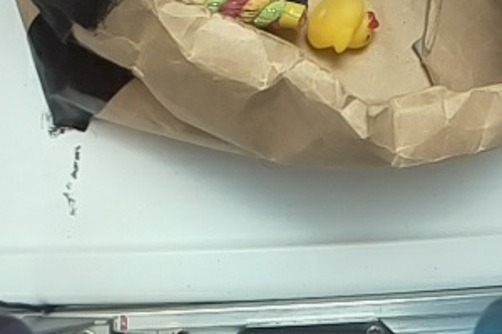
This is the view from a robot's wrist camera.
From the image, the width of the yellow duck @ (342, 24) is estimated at 0.034 metres.
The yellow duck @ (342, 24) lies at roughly 0.280 metres from the camera.
